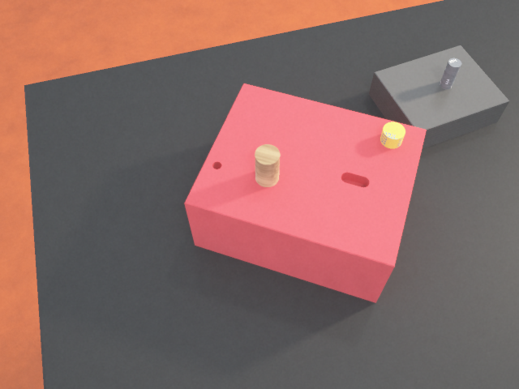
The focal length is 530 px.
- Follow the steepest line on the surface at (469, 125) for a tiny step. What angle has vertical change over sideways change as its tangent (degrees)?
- 90 deg
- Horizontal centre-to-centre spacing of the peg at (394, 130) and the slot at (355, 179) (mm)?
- 39 millimetres
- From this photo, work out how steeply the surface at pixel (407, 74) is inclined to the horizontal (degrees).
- 0 deg
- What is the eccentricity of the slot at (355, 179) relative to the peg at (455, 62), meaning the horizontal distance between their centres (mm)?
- 135 millimetres
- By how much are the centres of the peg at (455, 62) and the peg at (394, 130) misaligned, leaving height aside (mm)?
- 96 millimetres
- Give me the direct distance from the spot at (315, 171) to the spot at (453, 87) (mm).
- 151 millimetres
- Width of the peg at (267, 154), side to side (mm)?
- 14 millimetres
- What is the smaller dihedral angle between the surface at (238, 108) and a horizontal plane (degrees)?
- 0 deg
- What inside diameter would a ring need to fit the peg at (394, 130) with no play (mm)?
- 14 millimetres
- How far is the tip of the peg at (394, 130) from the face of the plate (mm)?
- 10 millimetres
